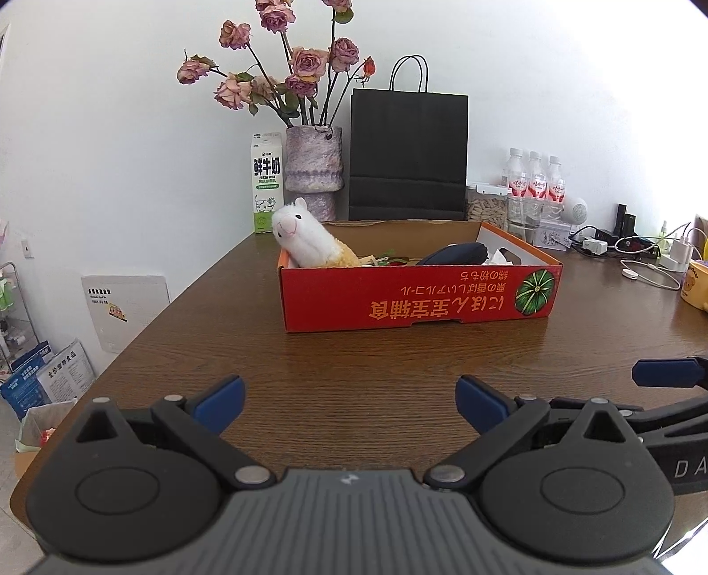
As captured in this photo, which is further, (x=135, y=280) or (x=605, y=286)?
(x=135, y=280)

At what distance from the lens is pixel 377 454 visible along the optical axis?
0.657 ft

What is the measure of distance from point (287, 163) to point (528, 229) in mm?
559

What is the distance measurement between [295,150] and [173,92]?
0.45m

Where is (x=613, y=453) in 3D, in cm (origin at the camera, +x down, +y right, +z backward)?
(3.8, 6.1, -5.2)

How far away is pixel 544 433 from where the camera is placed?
8.0 cm

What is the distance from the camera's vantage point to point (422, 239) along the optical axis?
0.55 m

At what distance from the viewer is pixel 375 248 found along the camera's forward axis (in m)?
0.55

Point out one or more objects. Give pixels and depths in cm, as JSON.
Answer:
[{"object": "white plush alpaca", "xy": [305, 241], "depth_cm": 34.6}, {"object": "dark pouch", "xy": [456, 255], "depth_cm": 37.0}, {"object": "black paper bag", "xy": [409, 154], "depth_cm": 66.6}, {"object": "milk carton", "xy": [267, 183], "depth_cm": 71.3}, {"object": "red cardboard box", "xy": [416, 301], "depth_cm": 33.7}]

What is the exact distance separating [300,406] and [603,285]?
56.6 centimetres

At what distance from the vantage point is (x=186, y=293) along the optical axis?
1.419ft

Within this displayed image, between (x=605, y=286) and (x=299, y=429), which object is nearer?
(x=299, y=429)

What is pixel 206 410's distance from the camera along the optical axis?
100mm

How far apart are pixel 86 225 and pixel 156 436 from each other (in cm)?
119.4

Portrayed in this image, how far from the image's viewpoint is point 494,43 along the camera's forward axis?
62.9cm

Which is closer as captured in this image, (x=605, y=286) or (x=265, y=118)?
(x=605, y=286)

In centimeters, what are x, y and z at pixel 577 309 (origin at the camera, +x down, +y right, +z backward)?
(2.9, 31.9, -39.7)

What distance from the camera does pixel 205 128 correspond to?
75.2 centimetres
